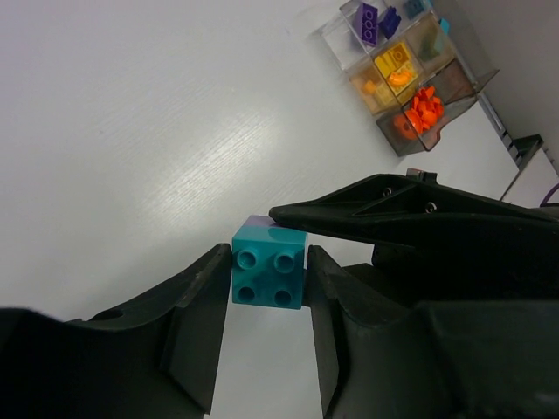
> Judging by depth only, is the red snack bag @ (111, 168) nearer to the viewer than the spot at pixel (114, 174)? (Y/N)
I can't see the red snack bag here.
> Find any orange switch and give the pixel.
This photo doesn't show any orange switch.
